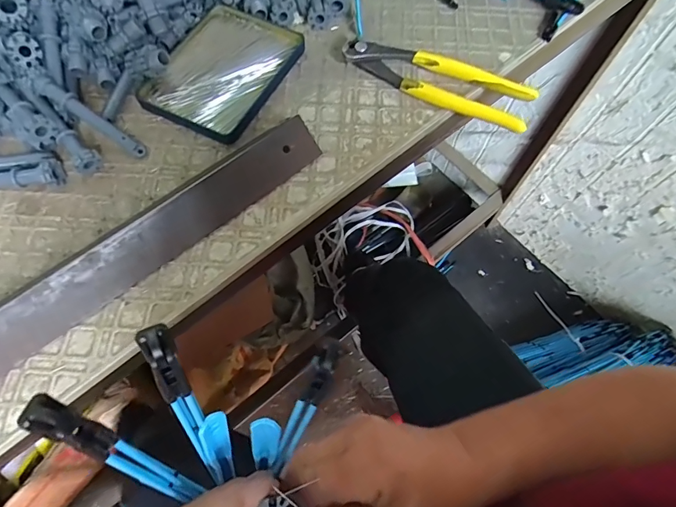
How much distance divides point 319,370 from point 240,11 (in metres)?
0.812

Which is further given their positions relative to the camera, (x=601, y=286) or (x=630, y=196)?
(x=601, y=286)

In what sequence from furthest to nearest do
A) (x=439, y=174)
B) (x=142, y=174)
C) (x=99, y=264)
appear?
(x=439, y=174) > (x=142, y=174) > (x=99, y=264)

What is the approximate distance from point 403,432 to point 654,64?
77.2 centimetres

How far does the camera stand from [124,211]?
1.038 feet

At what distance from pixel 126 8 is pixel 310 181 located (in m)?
0.217

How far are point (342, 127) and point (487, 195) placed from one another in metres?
0.927

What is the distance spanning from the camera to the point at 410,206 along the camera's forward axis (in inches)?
50.41

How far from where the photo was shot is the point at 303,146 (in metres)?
0.326

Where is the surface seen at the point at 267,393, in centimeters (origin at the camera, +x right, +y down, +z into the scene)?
(-16.5, 32.9, 98.6)

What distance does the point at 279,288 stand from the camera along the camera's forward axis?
103.0cm

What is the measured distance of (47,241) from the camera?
1.004ft

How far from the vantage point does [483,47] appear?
0.385 m

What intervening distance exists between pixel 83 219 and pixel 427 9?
366mm

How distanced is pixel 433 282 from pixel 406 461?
1.006 feet

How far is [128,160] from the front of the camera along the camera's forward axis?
0.336 metres

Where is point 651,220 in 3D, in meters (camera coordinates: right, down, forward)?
(0.604, -0.063, 0.812)

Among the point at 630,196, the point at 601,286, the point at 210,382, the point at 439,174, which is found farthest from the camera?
the point at 439,174

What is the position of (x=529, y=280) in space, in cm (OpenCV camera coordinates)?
(52.2, 7.4, 114.7)

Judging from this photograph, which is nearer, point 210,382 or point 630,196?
point 630,196

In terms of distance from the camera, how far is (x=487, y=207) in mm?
1152

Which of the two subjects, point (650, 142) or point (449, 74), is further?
point (650, 142)

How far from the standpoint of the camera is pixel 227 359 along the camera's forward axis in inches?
39.71
